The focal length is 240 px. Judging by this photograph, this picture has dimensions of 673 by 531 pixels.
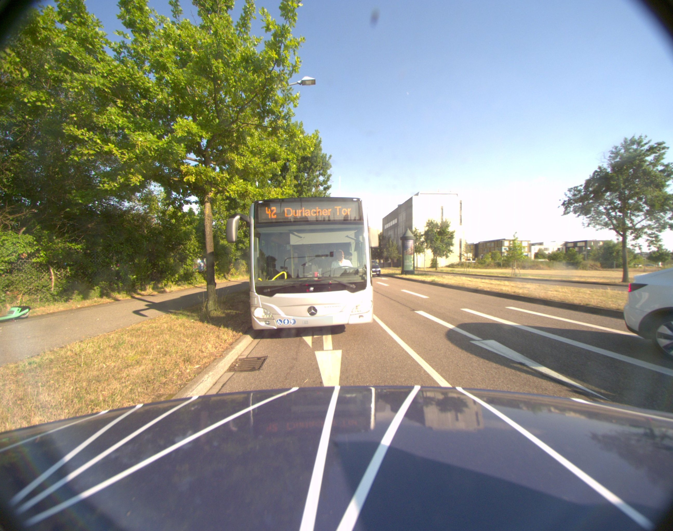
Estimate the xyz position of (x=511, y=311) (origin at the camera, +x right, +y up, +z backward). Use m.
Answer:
(5.65, -1.41, -7.68)

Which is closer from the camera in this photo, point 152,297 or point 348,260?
point 348,260

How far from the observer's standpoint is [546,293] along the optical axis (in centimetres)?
1063

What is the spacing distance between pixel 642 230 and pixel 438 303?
65.2ft

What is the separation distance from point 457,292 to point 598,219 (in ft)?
56.6

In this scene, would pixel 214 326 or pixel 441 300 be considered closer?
pixel 214 326

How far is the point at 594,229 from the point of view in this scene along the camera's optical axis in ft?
69.7

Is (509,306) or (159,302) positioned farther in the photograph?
(159,302)

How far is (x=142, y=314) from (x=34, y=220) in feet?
13.7

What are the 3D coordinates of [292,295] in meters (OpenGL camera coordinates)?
(-0.87, -0.52, -4.54)

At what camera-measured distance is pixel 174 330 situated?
5.60 meters

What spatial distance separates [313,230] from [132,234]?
395 inches

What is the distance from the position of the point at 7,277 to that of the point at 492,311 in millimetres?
14474

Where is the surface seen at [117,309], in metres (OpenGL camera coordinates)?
(-7.33, -1.39, -7.86)

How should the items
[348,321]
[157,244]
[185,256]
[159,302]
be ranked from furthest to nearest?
[185,256]
[157,244]
[159,302]
[348,321]

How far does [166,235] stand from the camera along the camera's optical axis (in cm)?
1184

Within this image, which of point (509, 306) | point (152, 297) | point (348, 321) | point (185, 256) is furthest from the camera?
point (185, 256)

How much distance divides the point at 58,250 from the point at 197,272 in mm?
7926

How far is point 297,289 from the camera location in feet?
15.0

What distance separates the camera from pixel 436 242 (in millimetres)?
45426

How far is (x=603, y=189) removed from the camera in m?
17.9

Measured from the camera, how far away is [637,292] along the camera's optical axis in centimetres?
385

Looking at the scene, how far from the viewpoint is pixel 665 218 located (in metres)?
17.4
